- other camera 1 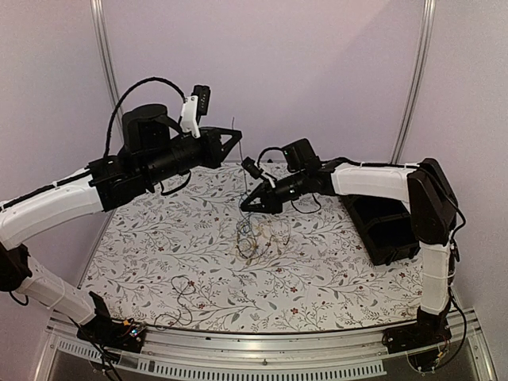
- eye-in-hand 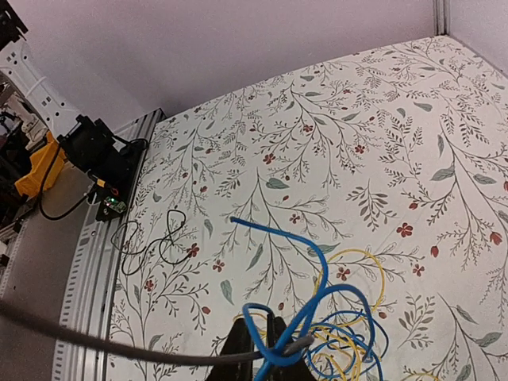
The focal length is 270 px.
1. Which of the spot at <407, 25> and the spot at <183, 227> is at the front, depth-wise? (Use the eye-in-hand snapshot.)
The spot at <183, 227> is closer to the camera.
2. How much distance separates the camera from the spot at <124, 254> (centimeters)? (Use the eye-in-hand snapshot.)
Approximately 36.9 cm.
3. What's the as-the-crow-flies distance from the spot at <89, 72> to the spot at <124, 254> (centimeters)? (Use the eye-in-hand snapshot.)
My estimate is 46.4 cm.
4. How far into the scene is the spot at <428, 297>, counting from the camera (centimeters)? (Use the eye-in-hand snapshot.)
Somewhere near 20.0 cm.
